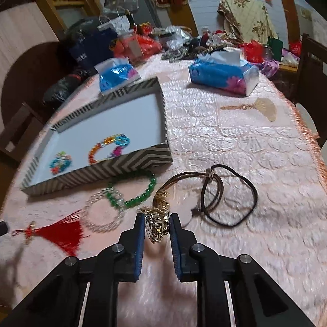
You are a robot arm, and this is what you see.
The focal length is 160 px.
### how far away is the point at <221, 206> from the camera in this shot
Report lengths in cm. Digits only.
14.8

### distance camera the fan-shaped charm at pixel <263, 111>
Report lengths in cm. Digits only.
21.4

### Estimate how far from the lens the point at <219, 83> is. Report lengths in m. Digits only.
0.271

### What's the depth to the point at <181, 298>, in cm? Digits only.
10.1

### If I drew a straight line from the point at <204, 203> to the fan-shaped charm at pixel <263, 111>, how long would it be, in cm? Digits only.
19.4

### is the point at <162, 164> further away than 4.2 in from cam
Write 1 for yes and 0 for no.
1

